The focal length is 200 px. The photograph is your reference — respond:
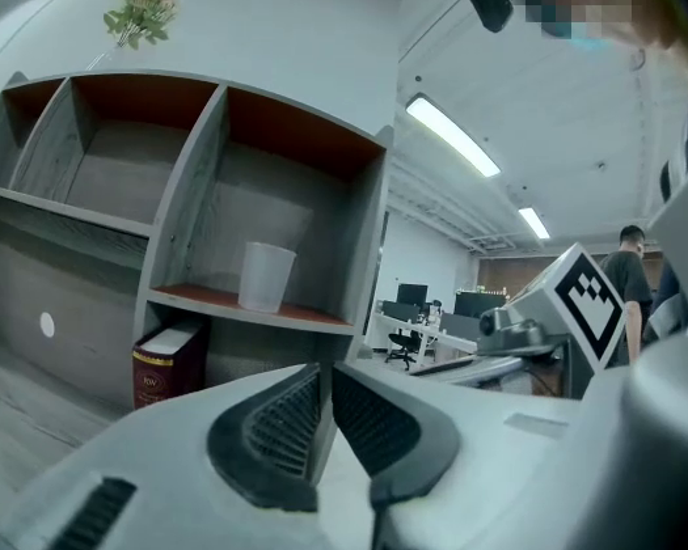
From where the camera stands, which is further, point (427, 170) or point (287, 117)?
point (427, 170)

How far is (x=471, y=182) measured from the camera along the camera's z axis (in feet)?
8.25

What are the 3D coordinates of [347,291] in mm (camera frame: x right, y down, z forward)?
(6, 25, 300)

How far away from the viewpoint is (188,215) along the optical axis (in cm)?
20.9

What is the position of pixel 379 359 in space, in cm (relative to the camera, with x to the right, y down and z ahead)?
(63.4, 146.9, 331.1)

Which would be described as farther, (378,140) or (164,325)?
(378,140)

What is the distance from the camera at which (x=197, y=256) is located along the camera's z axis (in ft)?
0.89

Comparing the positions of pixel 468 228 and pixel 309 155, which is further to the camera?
pixel 468 228

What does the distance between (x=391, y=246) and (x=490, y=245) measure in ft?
9.05

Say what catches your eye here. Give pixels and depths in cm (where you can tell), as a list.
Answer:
- cup [265,276]: 21.2 cm
- person [629,279]

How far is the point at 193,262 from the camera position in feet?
0.88

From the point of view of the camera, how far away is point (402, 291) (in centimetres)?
327.3

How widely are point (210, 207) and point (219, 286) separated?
0.14 meters

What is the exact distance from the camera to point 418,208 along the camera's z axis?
3704 mm

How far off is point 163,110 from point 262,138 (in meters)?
0.18

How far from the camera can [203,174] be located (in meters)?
0.22

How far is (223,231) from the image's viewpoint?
29.0cm

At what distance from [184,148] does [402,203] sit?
3808mm
